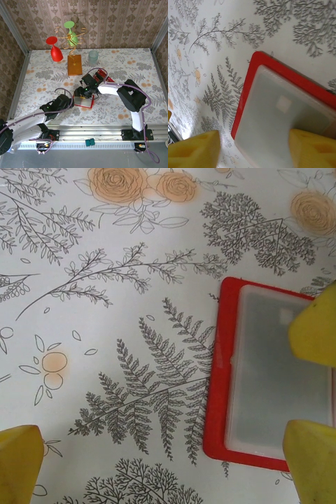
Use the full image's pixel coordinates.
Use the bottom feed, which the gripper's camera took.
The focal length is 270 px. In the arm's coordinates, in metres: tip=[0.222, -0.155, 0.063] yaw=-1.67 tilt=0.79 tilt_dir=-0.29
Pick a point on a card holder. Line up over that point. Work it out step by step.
Card holder: pixel (213, 378)
Where the gripper would land: (144, 433)
Offset right in the image ≈ 0.037 m
Offset up in the image ≈ 0.028 m
Image right, in the arm's axes = (cos(yaw), sin(yaw)) = (cos(-1.67), sin(-1.67)) = (-0.099, -0.995)
Image up, in the arm's axes = (-sin(yaw), cos(yaw)) = (0.995, -0.099)
Move = offset right × image right + offset up × image up = 0.037 × (-0.099, -0.995) + 0.028 × (0.995, -0.099) = (0.024, -0.040) m
Target = tip + move = (0.222, -0.155) + (0.024, -0.040) = (0.246, -0.195) m
Distance to move = √(0.024² + (-0.040)²) = 0.047 m
Lined up before moving (within 0.02 m)? 0.047 ≥ 0.02, so no
